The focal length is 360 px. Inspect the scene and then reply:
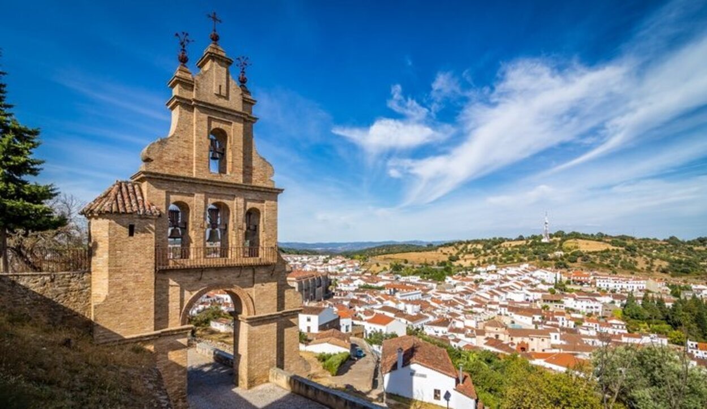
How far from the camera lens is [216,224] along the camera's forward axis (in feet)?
39.5

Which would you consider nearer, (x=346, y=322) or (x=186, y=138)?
(x=186, y=138)

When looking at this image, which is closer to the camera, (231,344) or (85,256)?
(85,256)

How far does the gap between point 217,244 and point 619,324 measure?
76.6m

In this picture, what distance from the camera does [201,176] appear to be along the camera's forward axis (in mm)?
11312

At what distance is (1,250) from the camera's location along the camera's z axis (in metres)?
10.4

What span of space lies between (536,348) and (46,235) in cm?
6060

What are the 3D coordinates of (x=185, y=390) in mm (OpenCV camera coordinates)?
(-4871, 5370, 10445)

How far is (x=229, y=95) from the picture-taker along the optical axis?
12352 mm

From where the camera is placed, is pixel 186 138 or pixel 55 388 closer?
pixel 55 388

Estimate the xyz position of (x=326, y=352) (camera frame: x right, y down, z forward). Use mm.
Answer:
(-2411, 13296, 32375)

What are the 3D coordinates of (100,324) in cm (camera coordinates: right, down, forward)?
(-641, 303, 913)

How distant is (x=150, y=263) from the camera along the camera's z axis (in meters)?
9.94

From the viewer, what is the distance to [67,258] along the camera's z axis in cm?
952

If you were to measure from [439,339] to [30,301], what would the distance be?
52605 millimetres

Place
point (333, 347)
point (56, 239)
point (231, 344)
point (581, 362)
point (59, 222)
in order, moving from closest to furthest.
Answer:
point (59, 222)
point (56, 239)
point (231, 344)
point (333, 347)
point (581, 362)

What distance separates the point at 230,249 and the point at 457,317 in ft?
208

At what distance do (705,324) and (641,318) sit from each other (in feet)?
33.3

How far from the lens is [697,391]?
19.2 m

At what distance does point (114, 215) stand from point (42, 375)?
4.70 meters

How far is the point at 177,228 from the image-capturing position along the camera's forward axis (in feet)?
36.6

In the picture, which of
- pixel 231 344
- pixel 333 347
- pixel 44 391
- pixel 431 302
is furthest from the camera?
pixel 431 302

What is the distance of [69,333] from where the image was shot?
862 cm
